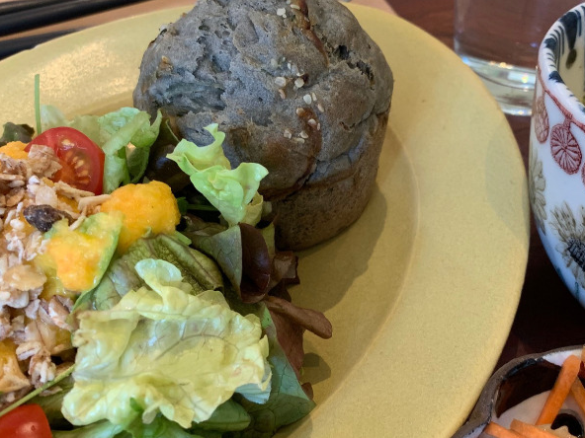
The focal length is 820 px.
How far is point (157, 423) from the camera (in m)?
0.202
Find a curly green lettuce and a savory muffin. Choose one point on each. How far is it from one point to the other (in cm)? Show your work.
Curly green lettuce: at (165, 354), depth ≈ 20.8 cm
Savory muffin: at (278, 97), depth ≈ 24.0 cm
Offset across the image ≈ 7.5 cm
Depth offset = 24.0 - 20.8 = 3.2 cm
Total distance = sqrt(offset across the image^2 + depth offset^2) = sqrt(7.5^2 + 3.2^2) = 8.2 cm
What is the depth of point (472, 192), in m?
0.271
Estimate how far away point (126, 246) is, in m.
0.216
